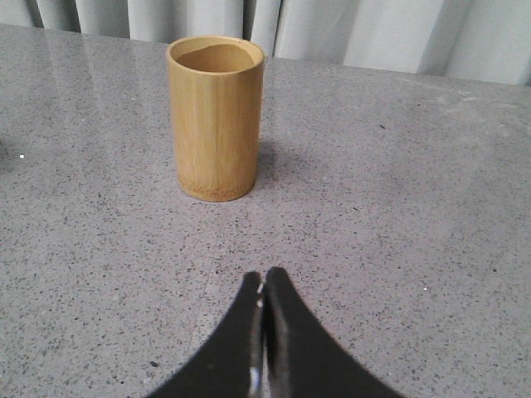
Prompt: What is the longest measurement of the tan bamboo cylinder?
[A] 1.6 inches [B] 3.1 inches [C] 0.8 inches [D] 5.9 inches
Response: D

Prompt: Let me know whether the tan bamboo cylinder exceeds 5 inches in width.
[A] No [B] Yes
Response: A

